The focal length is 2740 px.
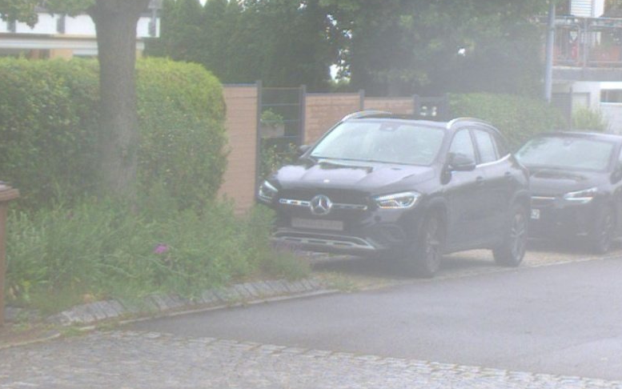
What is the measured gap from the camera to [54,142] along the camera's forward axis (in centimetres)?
2689

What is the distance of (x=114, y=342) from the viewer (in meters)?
19.4

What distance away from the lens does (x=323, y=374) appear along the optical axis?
18.5 metres

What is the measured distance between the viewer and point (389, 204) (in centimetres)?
2713

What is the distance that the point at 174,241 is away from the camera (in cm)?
2270

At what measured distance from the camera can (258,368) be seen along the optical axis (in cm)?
1834

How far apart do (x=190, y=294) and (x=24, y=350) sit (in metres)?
3.29

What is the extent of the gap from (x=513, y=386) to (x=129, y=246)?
179 inches

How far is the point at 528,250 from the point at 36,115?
613 cm

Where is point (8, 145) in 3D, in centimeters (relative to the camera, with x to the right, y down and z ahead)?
(-289, -47, 2618)

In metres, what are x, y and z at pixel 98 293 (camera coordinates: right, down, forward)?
(-1.61, 0.75, 20.73)

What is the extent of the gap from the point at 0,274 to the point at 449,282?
27.7ft

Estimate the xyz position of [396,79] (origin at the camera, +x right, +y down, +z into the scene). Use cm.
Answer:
(131, -175, 4223)

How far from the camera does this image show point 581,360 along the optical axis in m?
20.0

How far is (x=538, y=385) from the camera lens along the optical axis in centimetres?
1852

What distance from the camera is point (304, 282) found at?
24.3m

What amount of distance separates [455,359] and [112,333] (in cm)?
251
